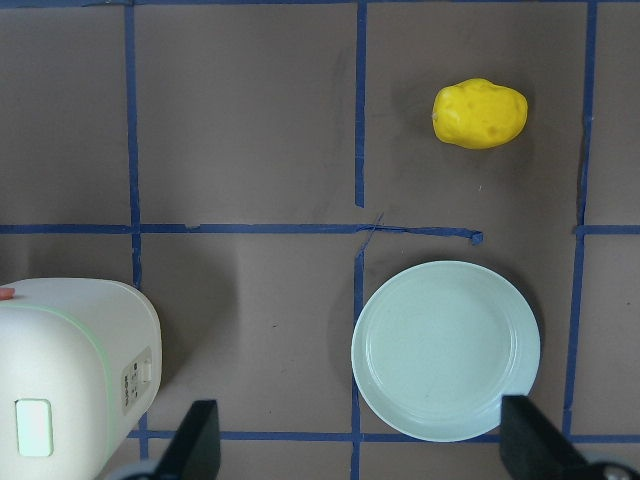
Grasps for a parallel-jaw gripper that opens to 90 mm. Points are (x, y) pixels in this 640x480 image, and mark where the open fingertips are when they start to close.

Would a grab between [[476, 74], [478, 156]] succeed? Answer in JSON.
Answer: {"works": true}

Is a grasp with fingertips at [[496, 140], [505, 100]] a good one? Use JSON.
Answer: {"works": false, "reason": "too_narrow"}

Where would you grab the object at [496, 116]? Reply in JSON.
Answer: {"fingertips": [[474, 159], [478, 71]]}

